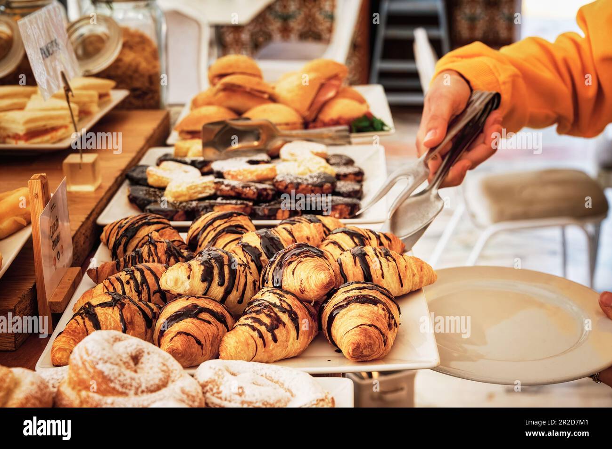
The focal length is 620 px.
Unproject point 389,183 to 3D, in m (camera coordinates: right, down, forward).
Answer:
(0.16, -0.08, 1.21)

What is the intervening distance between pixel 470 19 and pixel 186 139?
5.04m

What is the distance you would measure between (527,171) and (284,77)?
4.25 ft

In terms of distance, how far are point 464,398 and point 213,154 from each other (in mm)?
1555

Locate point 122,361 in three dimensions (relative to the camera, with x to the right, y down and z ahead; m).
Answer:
(-0.19, 0.14, 0.62)

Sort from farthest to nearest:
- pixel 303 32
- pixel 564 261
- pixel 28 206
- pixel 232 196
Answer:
pixel 303 32
pixel 564 261
pixel 232 196
pixel 28 206

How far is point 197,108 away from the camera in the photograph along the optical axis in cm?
193

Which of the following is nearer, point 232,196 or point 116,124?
point 232,196

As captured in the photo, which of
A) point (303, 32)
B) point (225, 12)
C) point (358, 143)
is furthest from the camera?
point (303, 32)

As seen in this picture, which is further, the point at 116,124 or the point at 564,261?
the point at 564,261

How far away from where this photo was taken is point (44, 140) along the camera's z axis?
1.57 meters

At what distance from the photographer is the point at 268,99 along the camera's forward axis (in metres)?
2.01

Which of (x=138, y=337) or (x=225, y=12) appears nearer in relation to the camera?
(x=138, y=337)

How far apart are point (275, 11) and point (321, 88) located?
3896mm

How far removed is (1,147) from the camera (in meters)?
1.52

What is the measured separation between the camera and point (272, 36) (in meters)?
5.70

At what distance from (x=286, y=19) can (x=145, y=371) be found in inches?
213

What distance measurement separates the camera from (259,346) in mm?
797

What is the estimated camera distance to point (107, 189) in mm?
1450

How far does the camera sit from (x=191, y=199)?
1.40 m

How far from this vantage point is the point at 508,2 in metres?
6.04

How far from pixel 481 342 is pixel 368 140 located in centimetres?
100

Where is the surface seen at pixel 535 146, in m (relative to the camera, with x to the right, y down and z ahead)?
(1.97, -0.67, 5.27)
